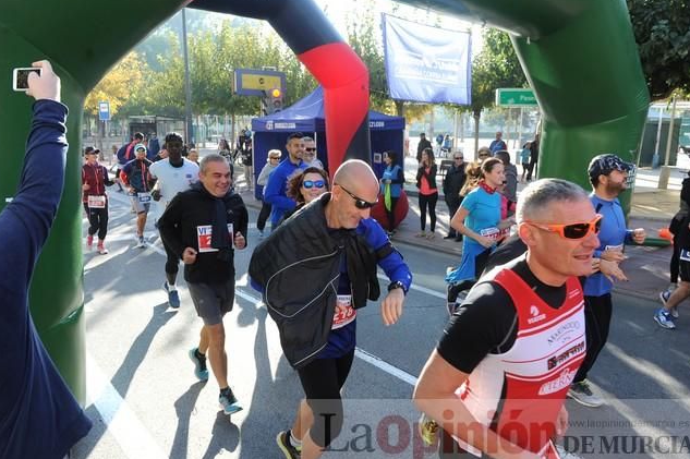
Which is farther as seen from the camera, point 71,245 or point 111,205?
point 111,205

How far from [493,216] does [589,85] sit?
10.5 ft

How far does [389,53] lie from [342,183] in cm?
777

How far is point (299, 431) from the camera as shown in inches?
123

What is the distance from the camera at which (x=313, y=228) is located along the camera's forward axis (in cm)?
271

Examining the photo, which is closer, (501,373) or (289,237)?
(501,373)

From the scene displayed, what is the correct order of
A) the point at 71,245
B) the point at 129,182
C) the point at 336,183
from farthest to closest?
the point at 129,182 → the point at 71,245 → the point at 336,183

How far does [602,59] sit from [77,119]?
245 inches

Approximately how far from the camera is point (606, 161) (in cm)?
385

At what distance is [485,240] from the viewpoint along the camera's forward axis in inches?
195

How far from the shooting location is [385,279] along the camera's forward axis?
749 cm

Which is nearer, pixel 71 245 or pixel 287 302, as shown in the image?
pixel 287 302

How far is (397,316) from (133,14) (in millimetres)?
2400

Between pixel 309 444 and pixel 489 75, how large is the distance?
1974cm

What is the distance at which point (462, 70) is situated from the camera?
36.6 ft

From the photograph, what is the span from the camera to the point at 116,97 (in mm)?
38574

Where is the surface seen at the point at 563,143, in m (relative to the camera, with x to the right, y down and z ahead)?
(3.16, -1.25, 7.79)

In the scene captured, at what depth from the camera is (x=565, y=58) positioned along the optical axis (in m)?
6.88

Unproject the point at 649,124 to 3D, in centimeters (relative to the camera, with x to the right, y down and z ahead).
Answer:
(1409, -485, 2488)

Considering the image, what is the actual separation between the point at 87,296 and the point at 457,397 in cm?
613

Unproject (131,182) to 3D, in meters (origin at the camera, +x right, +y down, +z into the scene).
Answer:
(-3.78, -0.83, 9.50)

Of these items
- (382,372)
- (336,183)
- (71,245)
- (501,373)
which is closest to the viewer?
(501,373)

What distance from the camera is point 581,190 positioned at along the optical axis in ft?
6.26
